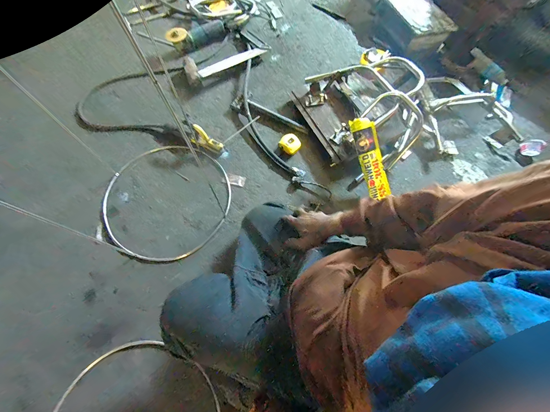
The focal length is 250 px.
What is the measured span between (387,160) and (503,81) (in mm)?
743

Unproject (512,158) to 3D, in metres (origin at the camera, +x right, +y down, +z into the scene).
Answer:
(0.922, -0.186, 0.972)

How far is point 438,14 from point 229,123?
3.446ft

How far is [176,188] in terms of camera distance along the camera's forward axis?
87.4cm

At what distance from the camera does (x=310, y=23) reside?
4.083 feet

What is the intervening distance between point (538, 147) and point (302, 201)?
98.4cm

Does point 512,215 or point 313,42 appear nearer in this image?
point 512,215

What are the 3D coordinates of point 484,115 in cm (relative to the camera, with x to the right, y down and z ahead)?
(86.5, -37.6, 103.7)

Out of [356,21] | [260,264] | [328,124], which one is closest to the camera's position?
[260,264]

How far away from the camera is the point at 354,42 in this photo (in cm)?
119.9

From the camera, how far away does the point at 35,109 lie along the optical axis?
3.446 feet

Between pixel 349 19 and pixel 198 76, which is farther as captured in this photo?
pixel 349 19

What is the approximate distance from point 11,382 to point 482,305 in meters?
1.008

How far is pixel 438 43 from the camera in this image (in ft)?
3.755

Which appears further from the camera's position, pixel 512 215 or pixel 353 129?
pixel 353 129

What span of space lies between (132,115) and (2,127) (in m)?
0.556

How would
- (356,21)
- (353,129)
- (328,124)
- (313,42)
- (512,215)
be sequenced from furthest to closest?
(356,21) > (313,42) > (328,124) > (353,129) > (512,215)

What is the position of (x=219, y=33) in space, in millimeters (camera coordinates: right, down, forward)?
(-248, -773, 1125)

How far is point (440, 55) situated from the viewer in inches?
45.74

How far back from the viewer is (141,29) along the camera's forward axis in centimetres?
116.2

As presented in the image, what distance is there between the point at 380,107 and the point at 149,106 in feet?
2.926

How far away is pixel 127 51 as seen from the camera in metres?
1.236

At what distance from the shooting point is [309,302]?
1.272 ft
